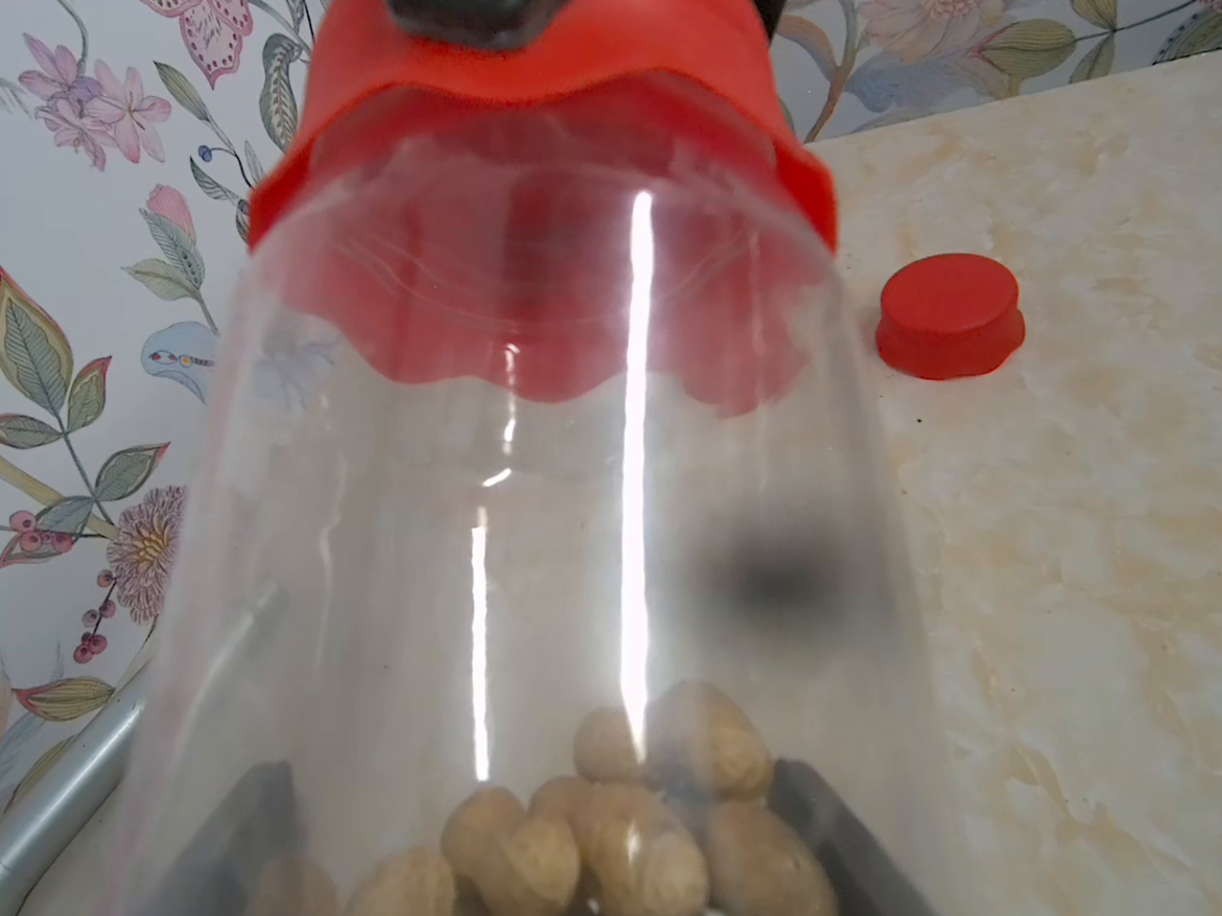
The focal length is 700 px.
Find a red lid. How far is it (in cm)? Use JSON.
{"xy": [950, 328], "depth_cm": 37.0}
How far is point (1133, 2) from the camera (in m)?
0.536
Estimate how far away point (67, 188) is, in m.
0.454
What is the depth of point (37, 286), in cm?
43.4
